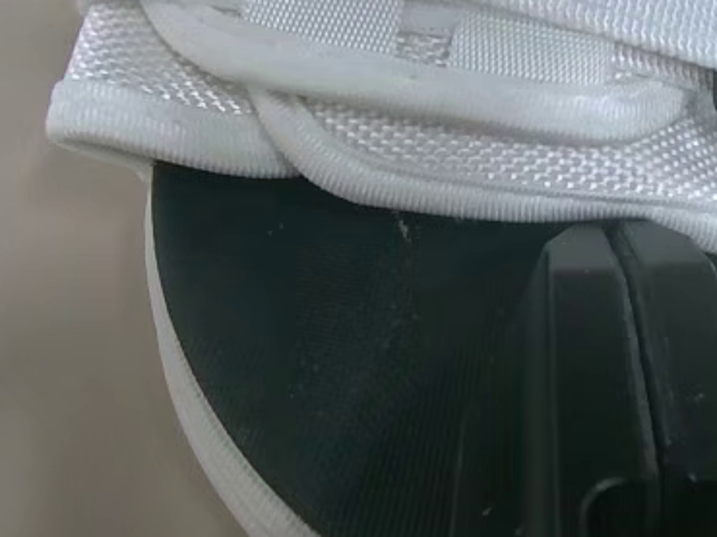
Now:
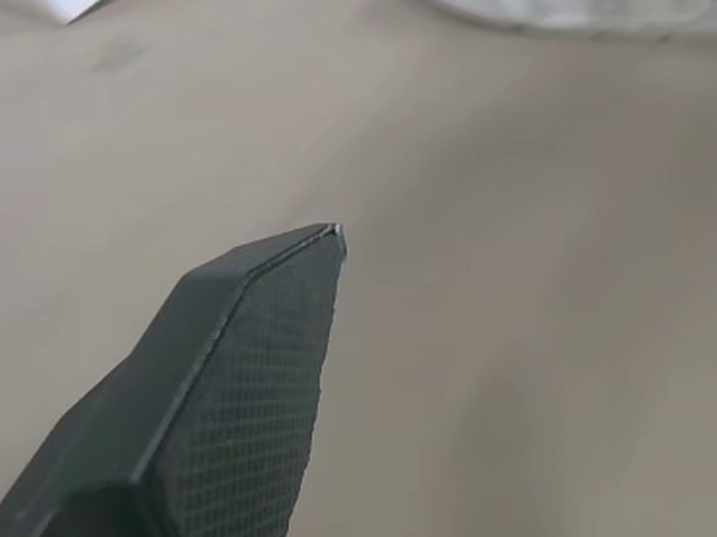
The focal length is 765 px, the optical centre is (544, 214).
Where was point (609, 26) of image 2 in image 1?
out of view
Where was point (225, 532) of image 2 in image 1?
on the gripper
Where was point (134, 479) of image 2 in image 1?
on the gripper
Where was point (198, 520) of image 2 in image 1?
on the gripper
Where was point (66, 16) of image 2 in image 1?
out of view
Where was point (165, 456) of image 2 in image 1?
on the gripper
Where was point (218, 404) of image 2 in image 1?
on the gripper
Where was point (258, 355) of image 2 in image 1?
on the gripper
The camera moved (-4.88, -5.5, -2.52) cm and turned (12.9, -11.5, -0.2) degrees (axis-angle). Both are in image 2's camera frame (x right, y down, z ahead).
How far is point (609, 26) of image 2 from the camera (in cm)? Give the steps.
In image 1: out of view, so can't triangulate
Estimated depth ≈ 38.3 cm
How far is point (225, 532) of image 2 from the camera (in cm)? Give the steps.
In image 1: it moves with the camera, so can't triangulate
Estimated depth ≈ 6.5 cm
